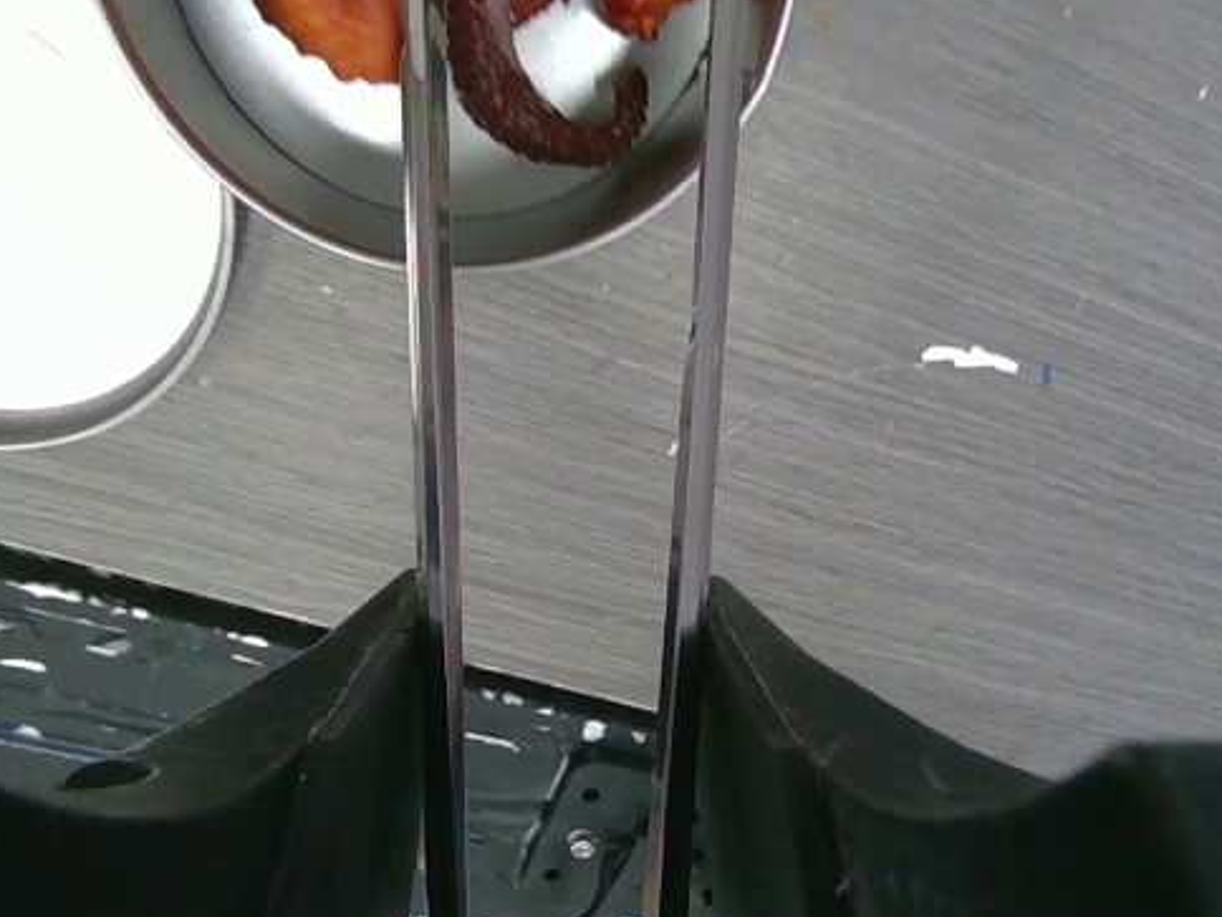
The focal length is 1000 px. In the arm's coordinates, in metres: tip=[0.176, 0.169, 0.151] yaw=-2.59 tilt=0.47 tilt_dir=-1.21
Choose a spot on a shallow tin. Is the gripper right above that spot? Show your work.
Shallow tin: pixel (89, 400)
Going straight down, the gripper lands at: (522, 335)
Gap right in the image ≈ -0.121 m
Gap up in the image ≈ -0.014 m
Image right, in the arm's axes = (cos(yaw), sin(yaw)) = (cos(-2.59), sin(-2.59)) = (-0.852, -0.524)
Image up, in the arm's axes = (-sin(yaw), cos(yaw)) = (0.524, -0.852)
Move = gap right * image right + gap up * image up = -0.121 * (-0.852, -0.524) + (-0.014) * (0.524, -0.852) = (0.096, 0.075) m
New position = tip + move = (0.176, 0.169) + (0.096, 0.075) = (0.272, 0.244) m
Distance to move = sqrt(0.096^2 + 0.075^2) = 0.122 m
Lined up (within 0.02 m)? 0.122 >= 0.02, so no
